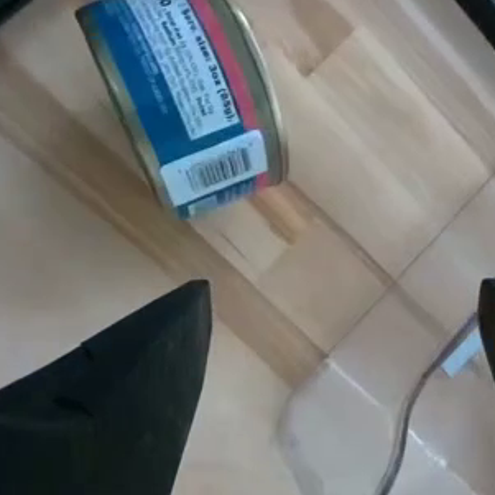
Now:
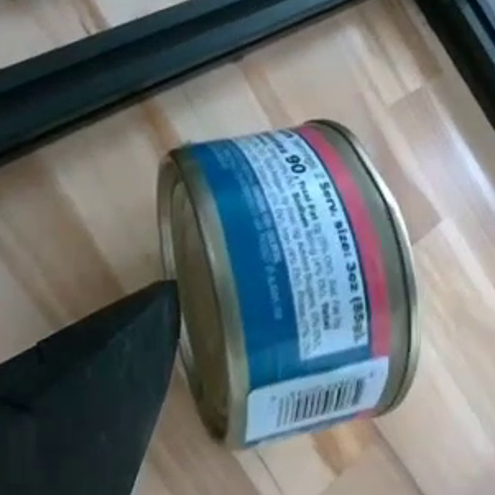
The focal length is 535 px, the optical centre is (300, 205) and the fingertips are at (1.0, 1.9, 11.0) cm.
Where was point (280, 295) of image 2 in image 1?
[163, 96]
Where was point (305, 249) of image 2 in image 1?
[175, 61]
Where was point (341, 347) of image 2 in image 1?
[219, 127]
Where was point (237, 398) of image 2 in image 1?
[155, 174]
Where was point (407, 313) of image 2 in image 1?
[265, 95]
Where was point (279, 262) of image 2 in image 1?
[157, 74]
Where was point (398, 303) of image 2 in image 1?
[257, 89]
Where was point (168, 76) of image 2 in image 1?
out of view
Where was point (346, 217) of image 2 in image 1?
[203, 32]
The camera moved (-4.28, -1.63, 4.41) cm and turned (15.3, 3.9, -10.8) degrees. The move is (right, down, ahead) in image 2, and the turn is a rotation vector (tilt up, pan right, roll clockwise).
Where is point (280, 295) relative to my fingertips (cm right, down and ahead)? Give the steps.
Match in image 1: (163, 96)
Lens distortion: small
Without the rotation = (163, 96) rotated by (-15.3, -3.9, 10.8) degrees = (137, 212)
Disparity in x = 137 - 280 = -143 px
Pixels from centre = 137 - 300 = -163 px
Depth = (focal length * move right - pixels from centre * move ahead) / disparity = (535 * (-4.28) - (-163) * 4.41) / (-143) = (-2289.8 - (-718.83)) / (-143) = -1570.97 / (-143) = 11.0 cm
Right of the camera = (x - centre x) * depth / focal length = (280 - 300) * 11.0 / 535 = -0.4 cm
Down from the camera = (y - centre y) * depth / focal length = (295 - 205) * 11.0 / 535 = 1.9 cm
Offset = (right, down, depth) - fingertips = (-0.4, 1.9, 11.0) - (1.0, 1.9, 11.0) = (-1.4, 0.0, 0.0) cm
Would closing now pinch that exact spot? yes
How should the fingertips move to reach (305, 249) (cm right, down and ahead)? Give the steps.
Match in image 1: (175, 61)
Lens distortion: small
Without the rotation = (175, 61) rotated by (-15.3, -3.9, 10.8) degrees = (157, 182)
Disparity in x = 157 - 305 = -148 px
Pixels from centre = 157 - 300 = -143 px
Depth = (focal length * move right - pixels from centre * move ahead) / disparity = (535 * (-4.28) - (-143) * 4.41) / (-148) = (-2289.8 - (-630.63)) / (-148) = -1659.17 / (-148) = 11.2 cm
Right of the camera = (x - centre x) * depth / focal length = (305 - 300) * 11.2 / 535 = 0.1 cm
Down from the camera = (y - centre y) * depth / focal length = (249 - 205) * 11.2 / 535 = 0.9 cm
Offset = (right, down, depth) - fingertips = (0.1, 0.9, 11.2) - (1.0, 1.9, 11.0) = (-0.9, -1.0, 0.2) cm
Would closing now pinch that exact spot? maybe
